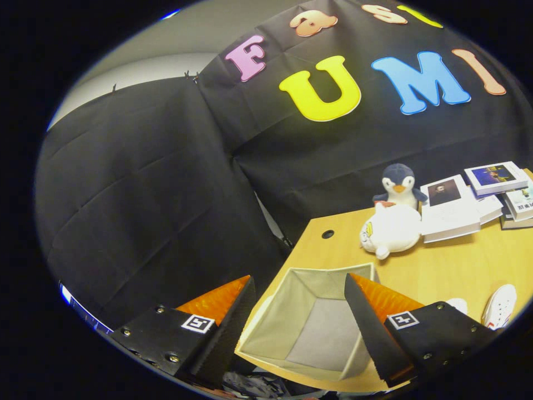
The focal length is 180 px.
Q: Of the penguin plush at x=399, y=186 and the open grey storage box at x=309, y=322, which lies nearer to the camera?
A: The open grey storage box
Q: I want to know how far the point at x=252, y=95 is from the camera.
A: About 80.1 cm
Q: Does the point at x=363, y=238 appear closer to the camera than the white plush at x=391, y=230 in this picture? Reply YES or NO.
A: NO
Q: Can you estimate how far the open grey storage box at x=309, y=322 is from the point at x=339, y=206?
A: About 66.6 cm
